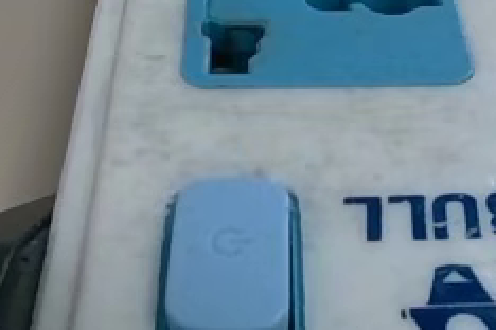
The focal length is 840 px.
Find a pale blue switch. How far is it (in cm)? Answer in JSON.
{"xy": [232, 271], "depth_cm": 7.3}
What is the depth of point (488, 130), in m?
0.088
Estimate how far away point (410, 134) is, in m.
0.088
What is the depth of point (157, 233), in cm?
8.0
